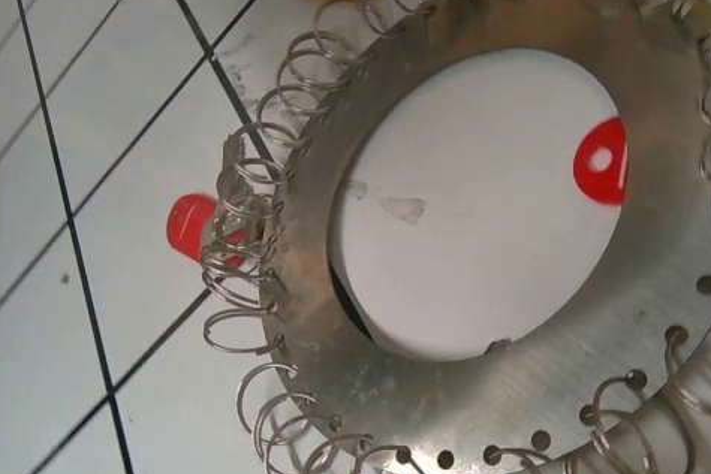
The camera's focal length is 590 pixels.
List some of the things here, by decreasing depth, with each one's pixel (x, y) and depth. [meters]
red plastic key tag: [187, 222]; 0.214 m
metal key ring: [277, 341]; 0.172 m
red plastic key tag: [600, 159]; 0.138 m

